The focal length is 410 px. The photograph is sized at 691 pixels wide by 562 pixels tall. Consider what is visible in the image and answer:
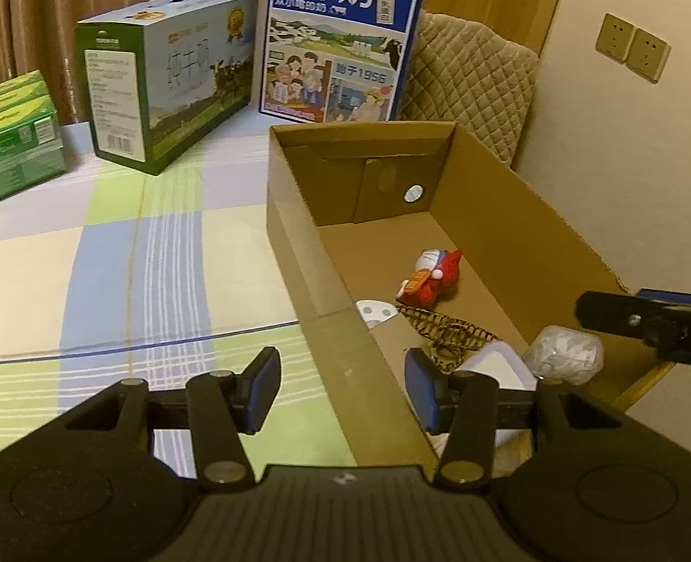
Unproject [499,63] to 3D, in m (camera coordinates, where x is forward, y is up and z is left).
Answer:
(0.677, 0.426, -0.306)

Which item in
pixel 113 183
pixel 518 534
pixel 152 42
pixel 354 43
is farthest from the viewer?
pixel 354 43

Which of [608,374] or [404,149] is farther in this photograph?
[404,149]

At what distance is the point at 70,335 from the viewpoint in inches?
11.91

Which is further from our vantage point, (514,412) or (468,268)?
(468,268)

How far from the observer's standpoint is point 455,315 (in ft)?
1.28

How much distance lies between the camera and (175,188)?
46.1 centimetres

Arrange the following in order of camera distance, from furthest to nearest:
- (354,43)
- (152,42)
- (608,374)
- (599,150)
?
(599,150), (354,43), (152,42), (608,374)

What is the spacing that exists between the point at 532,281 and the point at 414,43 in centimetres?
36.4

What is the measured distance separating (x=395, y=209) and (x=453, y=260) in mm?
123

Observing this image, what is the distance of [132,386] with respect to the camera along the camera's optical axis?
0.289 ft

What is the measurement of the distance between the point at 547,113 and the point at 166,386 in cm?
92.7

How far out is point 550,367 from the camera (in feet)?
0.91

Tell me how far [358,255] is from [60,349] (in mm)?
314

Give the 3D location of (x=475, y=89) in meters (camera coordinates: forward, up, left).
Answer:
(0.703, 0.372, -0.256)

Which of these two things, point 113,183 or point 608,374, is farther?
point 113,183

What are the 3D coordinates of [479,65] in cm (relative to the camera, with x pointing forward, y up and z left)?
(67.1, 41.1, -25.9)

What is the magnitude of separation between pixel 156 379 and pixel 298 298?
5.47 inches

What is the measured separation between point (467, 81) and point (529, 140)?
0.29 m

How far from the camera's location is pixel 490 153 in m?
0.38

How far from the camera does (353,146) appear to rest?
1.256 feet

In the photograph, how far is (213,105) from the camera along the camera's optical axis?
53.5cm

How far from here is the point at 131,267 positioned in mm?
369
